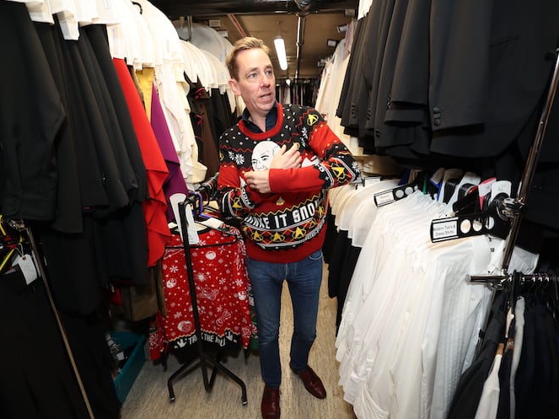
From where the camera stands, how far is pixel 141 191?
1.18 meters

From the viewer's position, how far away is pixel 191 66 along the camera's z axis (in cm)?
215

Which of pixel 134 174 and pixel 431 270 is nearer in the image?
pixel 431 270

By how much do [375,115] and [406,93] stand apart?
0.24m

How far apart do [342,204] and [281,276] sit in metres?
0.72

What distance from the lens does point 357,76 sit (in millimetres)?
1474

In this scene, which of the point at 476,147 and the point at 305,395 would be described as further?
the point at 305,395

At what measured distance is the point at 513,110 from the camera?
2.54ft

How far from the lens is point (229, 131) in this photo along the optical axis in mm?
1333

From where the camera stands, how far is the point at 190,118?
2271mm

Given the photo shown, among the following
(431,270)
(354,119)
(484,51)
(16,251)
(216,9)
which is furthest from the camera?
(216,9)

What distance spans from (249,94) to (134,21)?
2.40ft

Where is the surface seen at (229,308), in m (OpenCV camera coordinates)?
(-0.30, 0.60, 1.74)

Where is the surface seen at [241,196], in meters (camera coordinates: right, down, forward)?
(-0.16, -0.05, 1.18)

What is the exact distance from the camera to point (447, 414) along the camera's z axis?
96 cm

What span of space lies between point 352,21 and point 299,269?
2.11 m

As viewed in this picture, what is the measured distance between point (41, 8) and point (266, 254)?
3.82 ft

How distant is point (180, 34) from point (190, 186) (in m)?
1.85

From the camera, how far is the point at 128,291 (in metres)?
1.47

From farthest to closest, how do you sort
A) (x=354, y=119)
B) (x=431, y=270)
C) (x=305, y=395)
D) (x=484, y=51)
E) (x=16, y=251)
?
(x=305, y=395)
(x=354, y=119)
(x=16, y=251)
(x=431, y=270)
(x=484, y=51)

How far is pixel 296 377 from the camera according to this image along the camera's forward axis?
184 cm

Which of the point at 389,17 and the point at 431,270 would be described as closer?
the point at 431,270

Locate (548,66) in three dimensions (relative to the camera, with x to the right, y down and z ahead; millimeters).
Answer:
(655, -349, 734)
